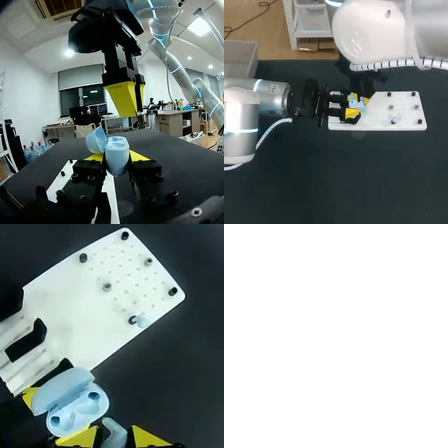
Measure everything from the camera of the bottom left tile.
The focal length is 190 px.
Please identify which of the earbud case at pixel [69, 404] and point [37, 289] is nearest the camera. The earbud case at pixel [69, 404]
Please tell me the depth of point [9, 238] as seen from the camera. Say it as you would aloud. Eleven inches
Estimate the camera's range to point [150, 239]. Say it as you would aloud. Twelve inches
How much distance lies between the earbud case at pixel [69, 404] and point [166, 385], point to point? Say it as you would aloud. Seven inches
